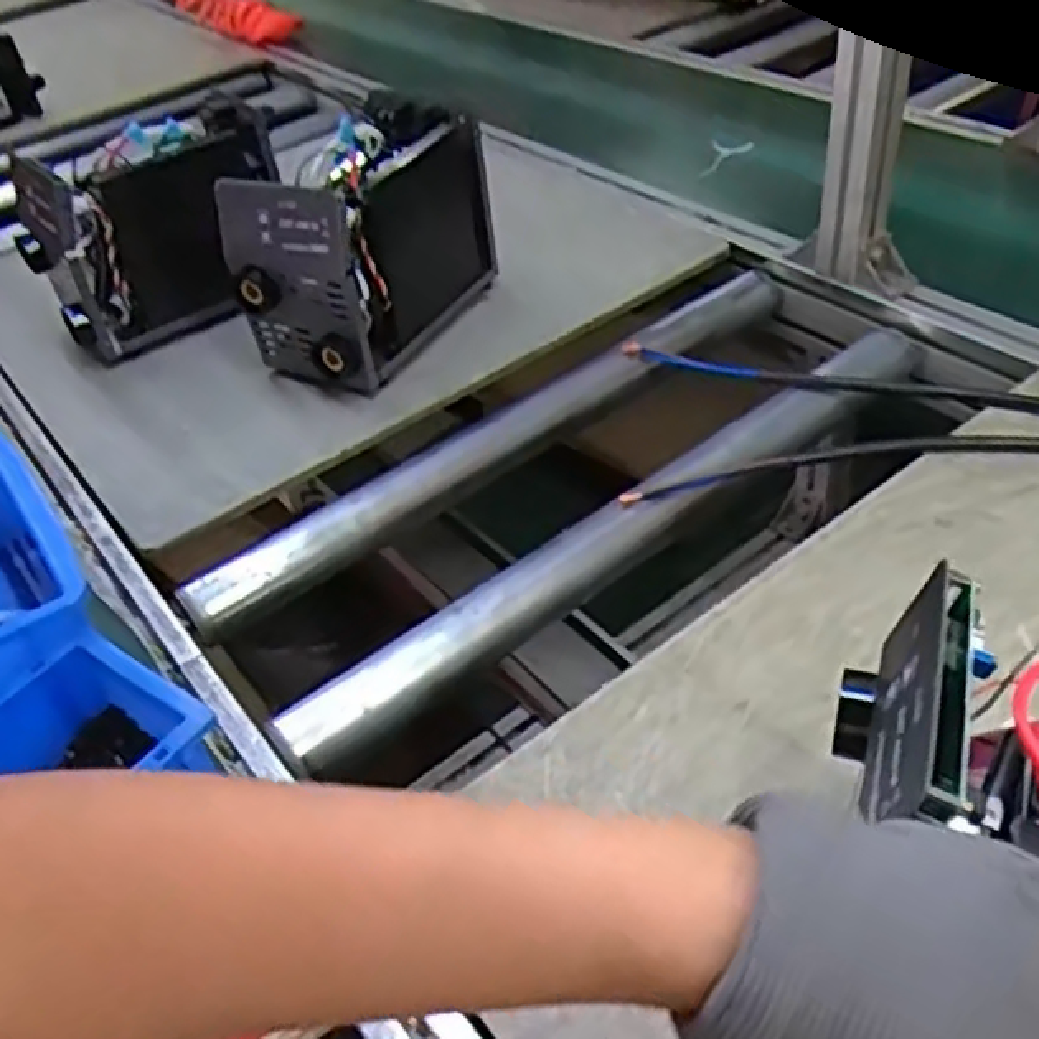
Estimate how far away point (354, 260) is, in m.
0.782
